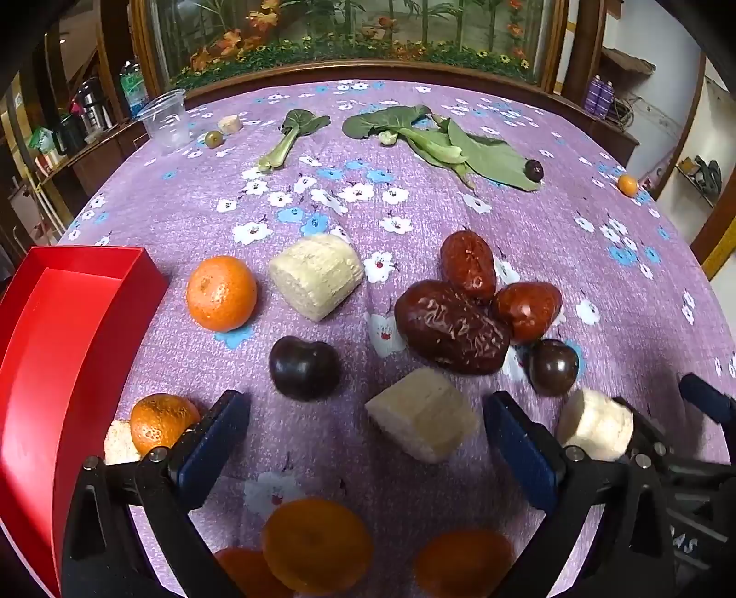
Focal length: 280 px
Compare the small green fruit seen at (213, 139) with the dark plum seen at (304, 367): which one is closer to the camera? The dark plum
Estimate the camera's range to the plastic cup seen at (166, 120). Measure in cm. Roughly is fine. Approximately 24 cm
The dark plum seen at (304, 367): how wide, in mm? Approximately 29 mm
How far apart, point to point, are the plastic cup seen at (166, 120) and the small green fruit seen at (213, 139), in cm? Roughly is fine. Approximately 10 cm
